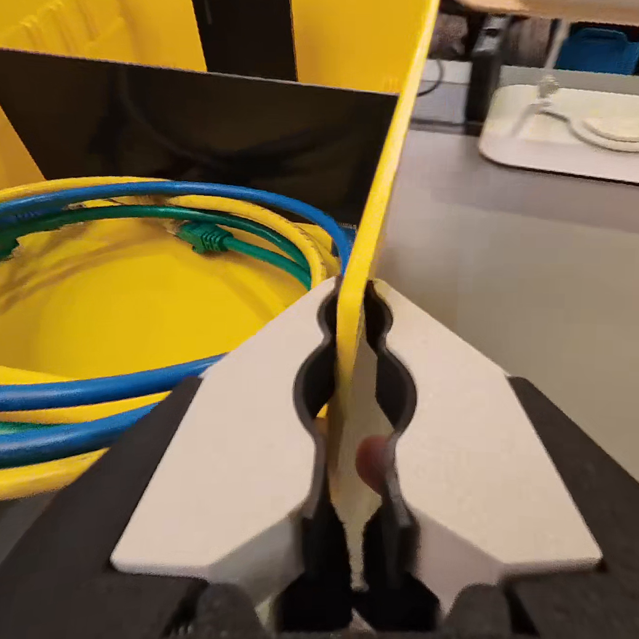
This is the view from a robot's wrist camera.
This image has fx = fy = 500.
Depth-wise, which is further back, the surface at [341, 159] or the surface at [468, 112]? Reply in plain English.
The surface at [468, 112], by depth.
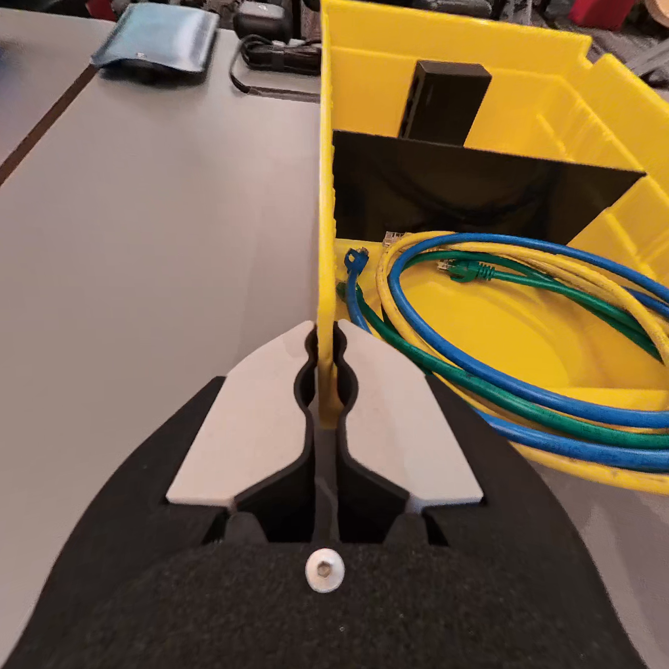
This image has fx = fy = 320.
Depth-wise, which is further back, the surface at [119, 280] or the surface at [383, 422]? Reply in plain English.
The surface at [119, 280], by depth.
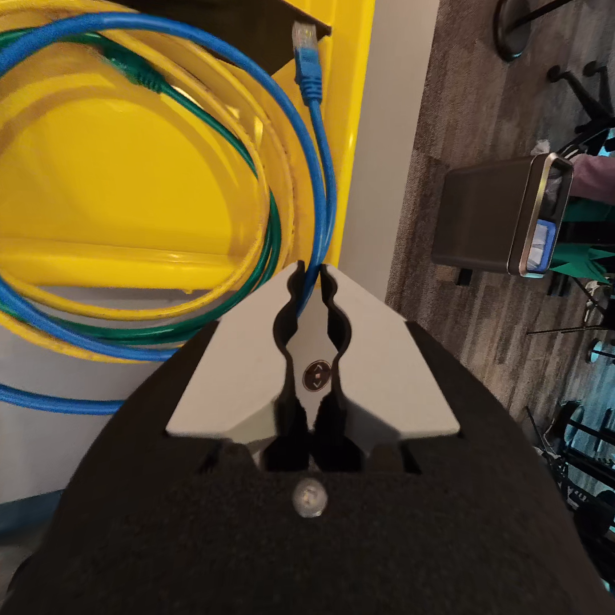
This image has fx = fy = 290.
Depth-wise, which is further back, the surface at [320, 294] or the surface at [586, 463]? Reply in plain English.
The surface at [586, 463], by depth.
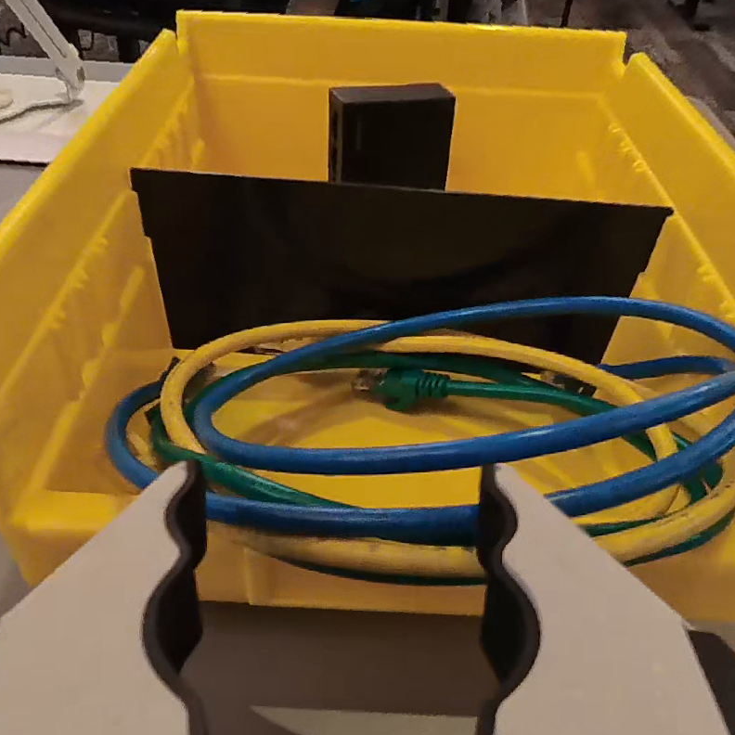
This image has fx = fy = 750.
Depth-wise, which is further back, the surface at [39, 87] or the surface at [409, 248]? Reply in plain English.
The surface at [39, 87], by depth.
